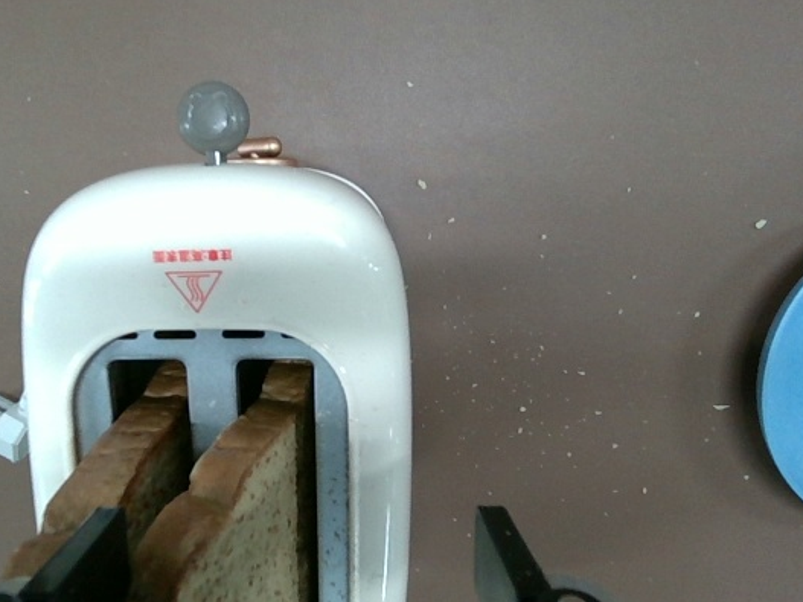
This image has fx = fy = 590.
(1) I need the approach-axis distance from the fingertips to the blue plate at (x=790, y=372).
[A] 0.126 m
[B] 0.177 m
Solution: B
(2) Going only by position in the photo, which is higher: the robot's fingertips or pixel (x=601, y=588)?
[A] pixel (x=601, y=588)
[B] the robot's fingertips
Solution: B
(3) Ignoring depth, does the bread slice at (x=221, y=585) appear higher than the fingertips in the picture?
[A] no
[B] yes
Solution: A
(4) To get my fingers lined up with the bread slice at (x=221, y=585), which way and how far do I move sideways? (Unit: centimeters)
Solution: Left 2.0 cm
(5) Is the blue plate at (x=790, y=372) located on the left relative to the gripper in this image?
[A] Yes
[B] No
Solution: B
